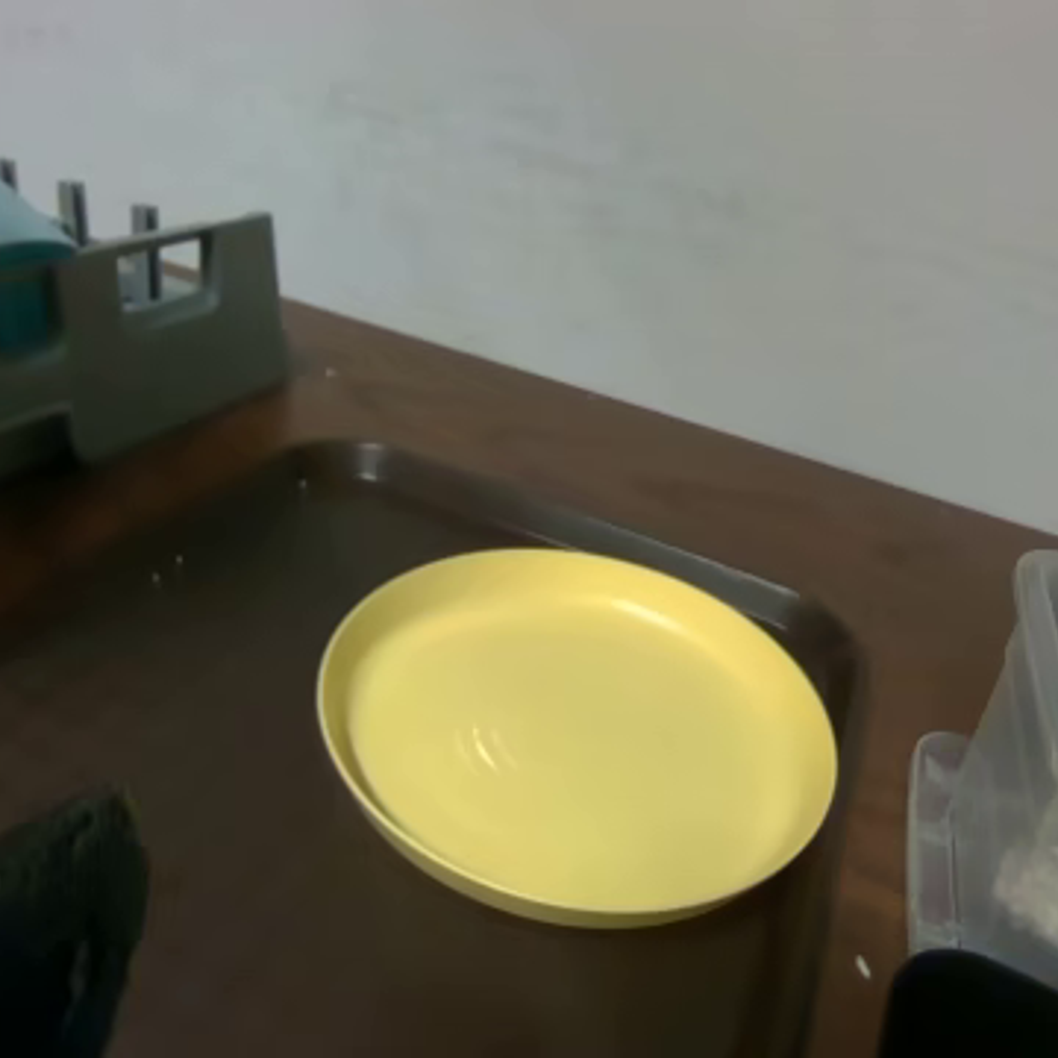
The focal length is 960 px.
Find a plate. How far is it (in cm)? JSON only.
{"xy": [574, 721], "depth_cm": 35.6}
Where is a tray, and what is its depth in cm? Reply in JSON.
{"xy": [130, 689], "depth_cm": 33.2}
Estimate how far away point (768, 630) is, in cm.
43.4
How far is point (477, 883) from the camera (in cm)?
27.6
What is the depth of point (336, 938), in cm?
26.5
